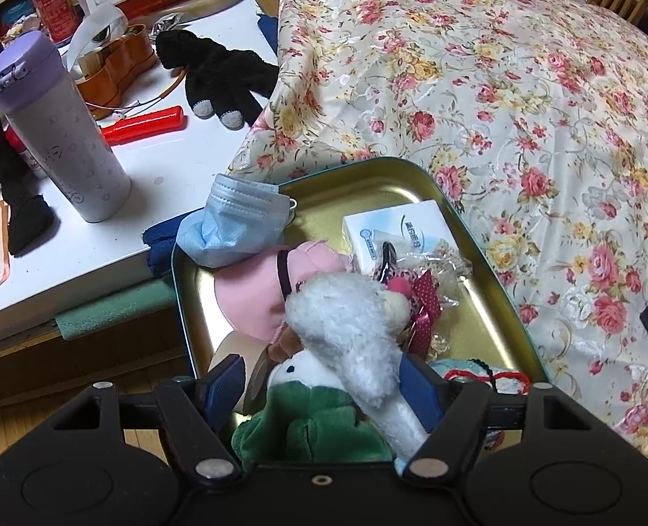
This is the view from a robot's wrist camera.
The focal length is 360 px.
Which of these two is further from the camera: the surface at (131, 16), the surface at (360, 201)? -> the surface at (131, 16)
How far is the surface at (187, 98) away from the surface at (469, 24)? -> about 12.7 in
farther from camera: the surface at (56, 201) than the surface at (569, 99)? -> yes
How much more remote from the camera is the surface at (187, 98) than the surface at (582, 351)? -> about 7.3 in
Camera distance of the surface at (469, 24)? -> about 12.1 in
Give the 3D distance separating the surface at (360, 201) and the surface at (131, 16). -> about 20.4 in
